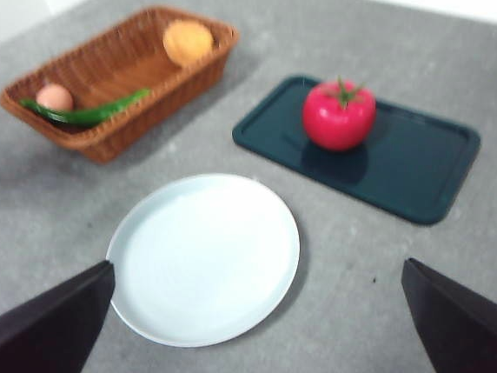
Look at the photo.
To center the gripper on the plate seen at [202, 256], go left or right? left
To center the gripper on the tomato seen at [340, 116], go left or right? right
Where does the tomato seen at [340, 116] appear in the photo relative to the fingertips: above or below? above
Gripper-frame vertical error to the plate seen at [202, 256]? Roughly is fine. down by 0.14m
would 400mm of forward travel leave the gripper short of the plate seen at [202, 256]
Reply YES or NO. NO
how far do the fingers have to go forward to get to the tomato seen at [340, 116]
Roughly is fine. 0.31m
